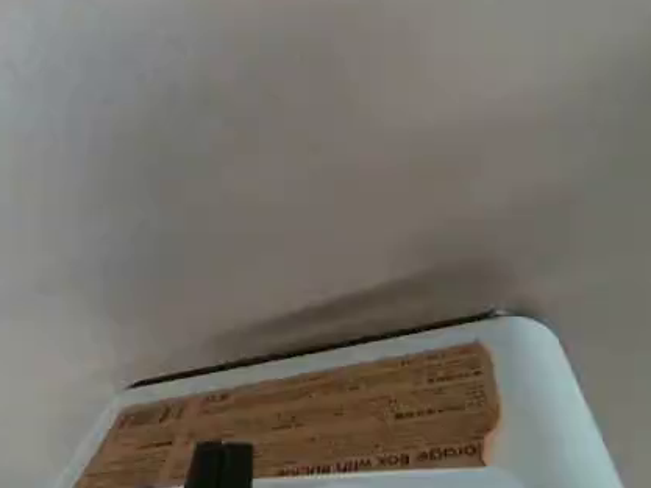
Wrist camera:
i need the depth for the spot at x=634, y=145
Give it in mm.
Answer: 204 millimetres.
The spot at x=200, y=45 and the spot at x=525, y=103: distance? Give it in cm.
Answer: 10.8 centimetres.
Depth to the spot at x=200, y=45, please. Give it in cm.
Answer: 20.2 centimetres.
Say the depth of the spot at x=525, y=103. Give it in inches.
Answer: 7.9 inches.
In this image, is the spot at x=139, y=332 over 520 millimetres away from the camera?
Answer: No.
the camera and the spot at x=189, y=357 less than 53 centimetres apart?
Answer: Yes.
